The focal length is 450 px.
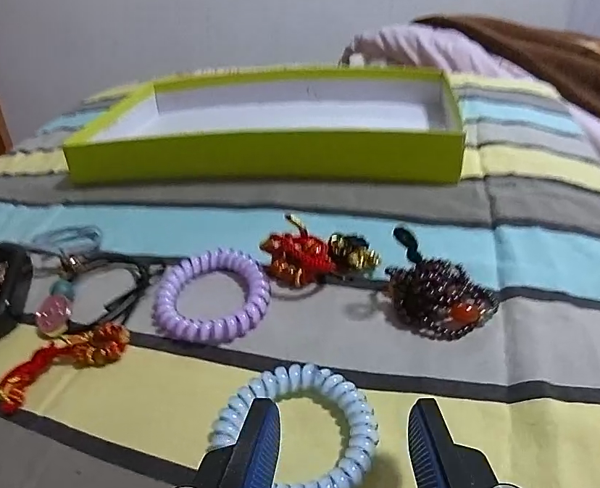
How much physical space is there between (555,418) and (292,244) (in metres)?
0.129

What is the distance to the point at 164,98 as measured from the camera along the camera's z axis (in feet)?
1.359

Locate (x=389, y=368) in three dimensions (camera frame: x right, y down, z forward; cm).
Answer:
(3.2, 4.5, 15.5)

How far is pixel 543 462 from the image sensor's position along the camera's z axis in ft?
0.373

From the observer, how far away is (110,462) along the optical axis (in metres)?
0.131

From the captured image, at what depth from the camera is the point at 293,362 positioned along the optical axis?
6.40 inches

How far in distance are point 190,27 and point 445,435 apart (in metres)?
1.392

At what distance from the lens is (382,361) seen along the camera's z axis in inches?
6.22

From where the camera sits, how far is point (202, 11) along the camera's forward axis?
3.966ft

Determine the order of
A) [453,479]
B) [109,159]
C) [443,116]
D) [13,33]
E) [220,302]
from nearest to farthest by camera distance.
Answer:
1. [453,479]
2. [220,302]
3. [109,159]
4. [443,116]
5. [13,33]

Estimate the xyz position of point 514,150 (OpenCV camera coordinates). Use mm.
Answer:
(147, -69, 282)

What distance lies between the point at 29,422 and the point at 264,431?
11.3 centimetres

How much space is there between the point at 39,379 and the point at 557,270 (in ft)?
0.786

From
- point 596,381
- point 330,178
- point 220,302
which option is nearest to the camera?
point 596,381

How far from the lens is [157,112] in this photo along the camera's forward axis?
0.420m

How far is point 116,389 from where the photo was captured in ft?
0.518

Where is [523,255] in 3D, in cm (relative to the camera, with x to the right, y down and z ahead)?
(10.6, 0.3, 19.4)

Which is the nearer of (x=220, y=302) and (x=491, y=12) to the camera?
(x=220, y=302)

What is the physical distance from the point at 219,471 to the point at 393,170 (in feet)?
0.684

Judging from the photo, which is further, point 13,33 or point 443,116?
point 13,33

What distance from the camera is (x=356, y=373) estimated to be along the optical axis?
6.11 inches

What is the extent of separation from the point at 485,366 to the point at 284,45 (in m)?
1.369

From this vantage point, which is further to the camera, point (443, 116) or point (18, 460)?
point (443, 116)
